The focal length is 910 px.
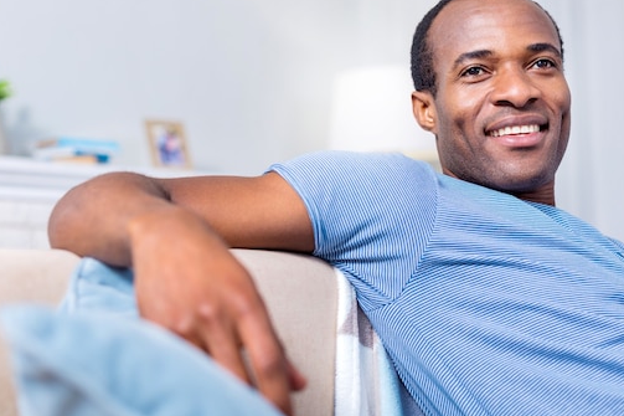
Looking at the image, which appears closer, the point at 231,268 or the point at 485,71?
the point at 231,268

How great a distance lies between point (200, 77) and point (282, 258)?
2.57 meters

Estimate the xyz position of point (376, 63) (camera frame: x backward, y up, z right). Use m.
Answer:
(-3.97, 0.63, 0.28)

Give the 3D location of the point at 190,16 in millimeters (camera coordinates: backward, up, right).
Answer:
(-3522, 735, -468)

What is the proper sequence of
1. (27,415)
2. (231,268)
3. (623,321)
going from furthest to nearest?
(623,321) → (231,268) → (27,415)

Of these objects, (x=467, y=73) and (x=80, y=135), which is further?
(x=80, y=135)

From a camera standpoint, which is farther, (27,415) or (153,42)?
(153,42)

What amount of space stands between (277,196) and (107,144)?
82.0 inches

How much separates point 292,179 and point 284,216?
0.17 ft

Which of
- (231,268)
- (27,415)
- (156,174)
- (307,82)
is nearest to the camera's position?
(27,415)

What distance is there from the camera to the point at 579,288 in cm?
114

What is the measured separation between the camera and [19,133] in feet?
10.3

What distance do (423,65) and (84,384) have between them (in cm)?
118

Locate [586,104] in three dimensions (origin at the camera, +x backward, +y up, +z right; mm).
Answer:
(-3582, 404, 1076)

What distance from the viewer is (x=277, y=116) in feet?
12.2

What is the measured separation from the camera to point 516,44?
147cm

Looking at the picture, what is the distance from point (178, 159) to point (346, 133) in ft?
2.08

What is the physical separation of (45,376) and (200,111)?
305 centimetres

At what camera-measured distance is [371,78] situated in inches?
134

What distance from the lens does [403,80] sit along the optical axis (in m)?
3.41

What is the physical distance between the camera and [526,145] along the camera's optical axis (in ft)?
4.69

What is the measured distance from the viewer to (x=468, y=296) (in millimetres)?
1116

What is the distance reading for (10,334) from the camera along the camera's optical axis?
49cm
